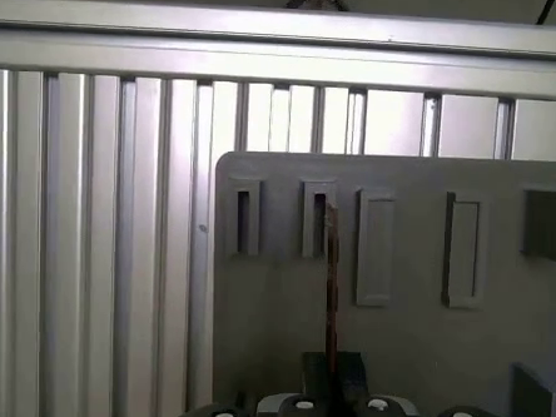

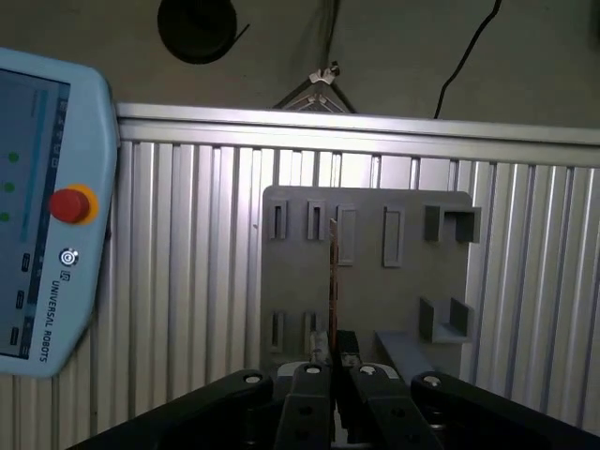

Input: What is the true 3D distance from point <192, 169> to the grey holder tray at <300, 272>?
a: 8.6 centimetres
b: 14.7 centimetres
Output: b
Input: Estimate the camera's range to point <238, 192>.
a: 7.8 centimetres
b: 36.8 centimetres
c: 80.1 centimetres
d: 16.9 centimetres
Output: b
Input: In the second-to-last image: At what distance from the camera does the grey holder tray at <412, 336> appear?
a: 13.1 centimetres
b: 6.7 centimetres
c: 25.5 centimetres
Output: c
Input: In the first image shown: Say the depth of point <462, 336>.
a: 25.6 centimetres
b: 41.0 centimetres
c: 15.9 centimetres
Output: a
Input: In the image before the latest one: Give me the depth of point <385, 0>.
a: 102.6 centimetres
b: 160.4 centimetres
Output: a
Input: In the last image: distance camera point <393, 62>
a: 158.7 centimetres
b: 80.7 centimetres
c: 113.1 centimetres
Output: c
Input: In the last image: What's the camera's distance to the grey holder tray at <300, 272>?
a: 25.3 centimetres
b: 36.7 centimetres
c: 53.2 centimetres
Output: b
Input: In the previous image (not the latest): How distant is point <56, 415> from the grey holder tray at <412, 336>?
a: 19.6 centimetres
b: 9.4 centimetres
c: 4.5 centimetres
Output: a
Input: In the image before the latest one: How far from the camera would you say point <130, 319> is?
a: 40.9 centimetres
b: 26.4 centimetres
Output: b
